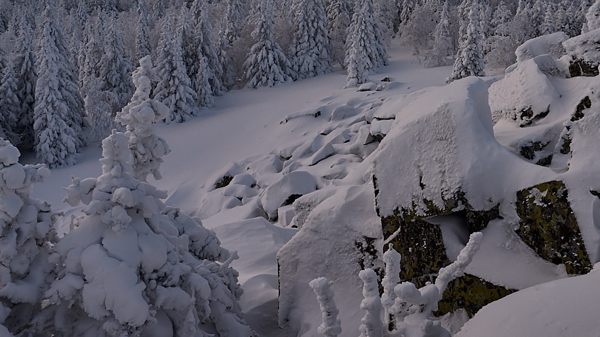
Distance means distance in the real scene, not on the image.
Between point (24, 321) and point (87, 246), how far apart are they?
4.84 feet

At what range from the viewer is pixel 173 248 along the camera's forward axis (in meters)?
9.51

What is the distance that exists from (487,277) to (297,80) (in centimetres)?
4958

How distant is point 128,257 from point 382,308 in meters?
5.10

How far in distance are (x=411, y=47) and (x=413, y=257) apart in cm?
6038

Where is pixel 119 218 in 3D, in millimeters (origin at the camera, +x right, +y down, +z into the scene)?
(-2864, 758, 8994)

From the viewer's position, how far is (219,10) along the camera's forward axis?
69112 mm

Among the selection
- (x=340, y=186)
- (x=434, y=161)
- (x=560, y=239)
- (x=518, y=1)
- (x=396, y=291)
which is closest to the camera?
(x=396, y=291)

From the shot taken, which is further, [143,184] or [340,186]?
[340,186]

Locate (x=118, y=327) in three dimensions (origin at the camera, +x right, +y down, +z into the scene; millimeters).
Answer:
(-2675, 2363, 8600)

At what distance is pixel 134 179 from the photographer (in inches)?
374

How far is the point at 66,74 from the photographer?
43.8 meters

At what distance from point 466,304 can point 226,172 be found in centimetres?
2310

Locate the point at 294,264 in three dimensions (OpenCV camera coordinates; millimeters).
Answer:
(0, 1848, 10406)

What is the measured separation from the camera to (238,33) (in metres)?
58.3

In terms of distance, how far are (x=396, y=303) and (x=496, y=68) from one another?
136 feet

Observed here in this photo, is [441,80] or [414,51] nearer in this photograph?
[441,80]

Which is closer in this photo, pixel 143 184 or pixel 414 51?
pixel 143 184

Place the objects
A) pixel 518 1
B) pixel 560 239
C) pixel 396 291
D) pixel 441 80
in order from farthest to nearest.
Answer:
pixel 518 1
pixel 441 80
pixel 560 239
pixel 396 291

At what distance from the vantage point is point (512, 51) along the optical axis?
41690 millimetres

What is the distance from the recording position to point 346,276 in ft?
32.2

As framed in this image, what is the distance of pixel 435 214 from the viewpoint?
8.32 meters

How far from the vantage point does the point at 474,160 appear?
7975 mm
